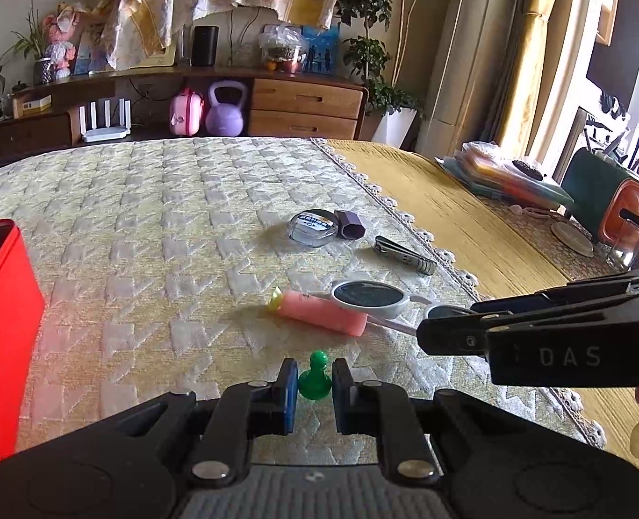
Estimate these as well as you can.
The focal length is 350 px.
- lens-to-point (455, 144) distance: 1.65 metres
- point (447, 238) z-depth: 0.35 metres
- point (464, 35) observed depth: 1.35 metres
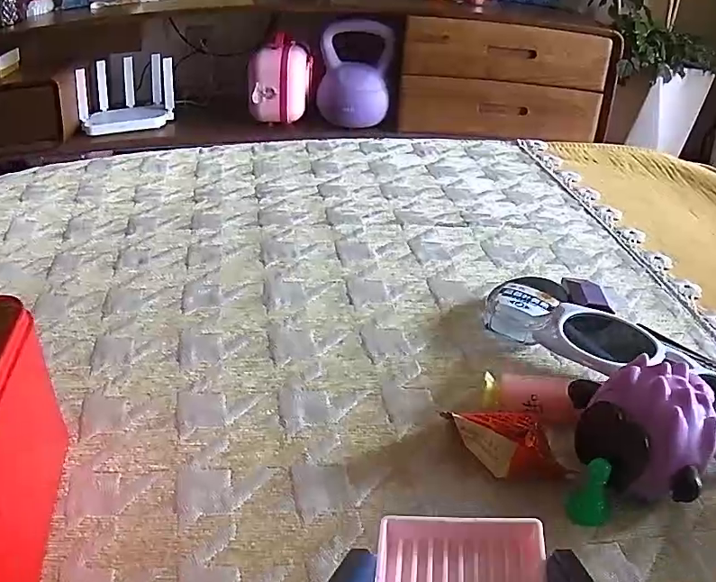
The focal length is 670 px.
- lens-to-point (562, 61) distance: 1.52 metres
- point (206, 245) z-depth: 0.40 metres
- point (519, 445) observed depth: 0.23 metres
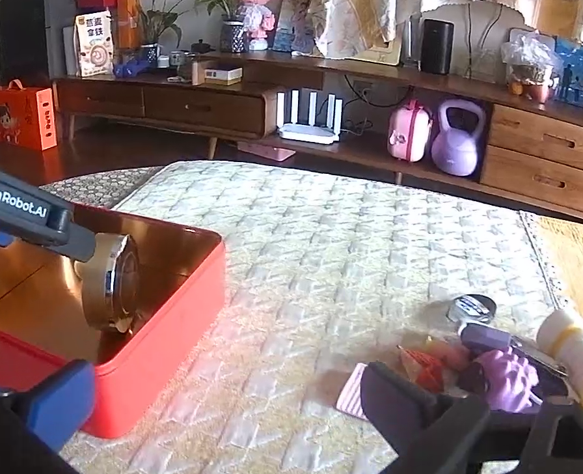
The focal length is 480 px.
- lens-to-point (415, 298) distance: 0.44 metres
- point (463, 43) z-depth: 1.76 metres
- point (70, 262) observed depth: 0.45 metres
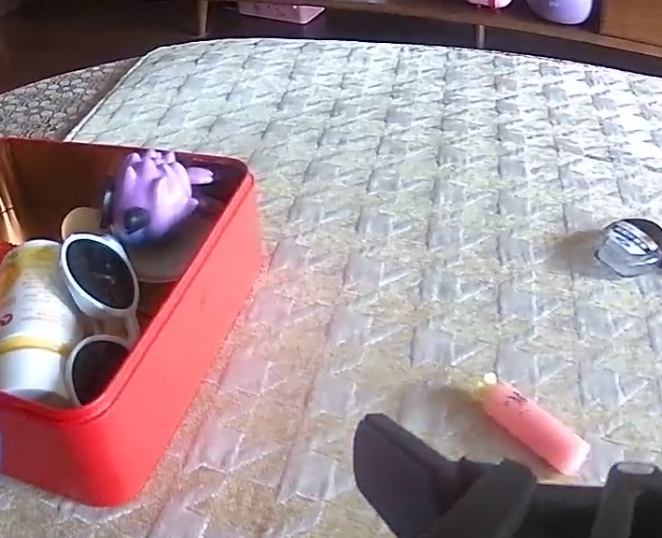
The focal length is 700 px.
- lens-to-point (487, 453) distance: 0.30 metres
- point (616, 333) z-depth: 0.35 metres
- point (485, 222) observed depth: 0.42 metres
